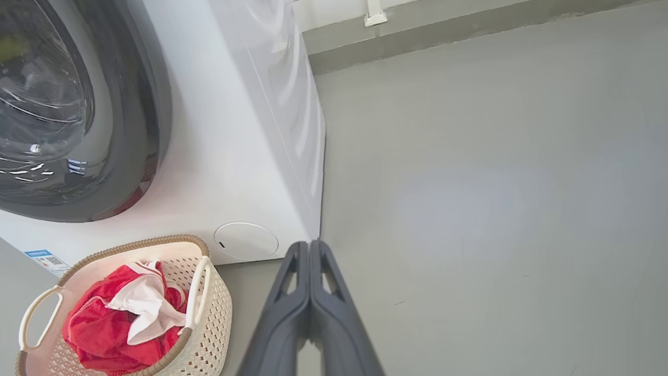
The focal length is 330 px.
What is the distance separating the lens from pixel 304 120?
1.859 ft

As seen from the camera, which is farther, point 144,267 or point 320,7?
point 320,7

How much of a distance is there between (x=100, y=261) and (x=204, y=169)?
0.908 feet

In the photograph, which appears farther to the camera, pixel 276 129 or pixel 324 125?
pixel 324 125

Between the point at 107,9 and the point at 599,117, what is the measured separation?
78.1cm

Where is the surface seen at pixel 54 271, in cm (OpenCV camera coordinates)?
(-56.6, 16.9, 59.0)

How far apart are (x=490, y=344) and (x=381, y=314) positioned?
0.134 meters

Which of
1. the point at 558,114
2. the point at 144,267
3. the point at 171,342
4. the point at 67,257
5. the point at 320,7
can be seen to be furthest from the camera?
the point at 320,7

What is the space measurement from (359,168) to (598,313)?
1.400 ft

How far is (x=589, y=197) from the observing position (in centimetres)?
52.3

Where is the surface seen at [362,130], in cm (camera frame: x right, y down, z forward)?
(6.5, -13.2, 77.5)

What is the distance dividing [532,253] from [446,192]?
0.536ft

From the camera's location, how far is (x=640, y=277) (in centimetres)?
42.3

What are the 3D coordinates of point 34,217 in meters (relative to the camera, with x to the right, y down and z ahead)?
(-0.445, 0.043, 0.431)

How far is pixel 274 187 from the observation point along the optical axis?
431 millimetres

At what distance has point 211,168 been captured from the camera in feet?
1.344

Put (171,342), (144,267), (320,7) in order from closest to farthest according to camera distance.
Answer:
(171,342) < (144,267) < (320,7)

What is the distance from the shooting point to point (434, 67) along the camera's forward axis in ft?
2.979

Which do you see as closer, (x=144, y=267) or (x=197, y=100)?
(x=197, y=100)

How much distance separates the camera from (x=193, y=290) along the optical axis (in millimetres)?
383

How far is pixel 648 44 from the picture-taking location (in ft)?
2.536

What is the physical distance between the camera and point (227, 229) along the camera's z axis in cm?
49.5

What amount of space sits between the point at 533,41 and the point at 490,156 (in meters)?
0.476
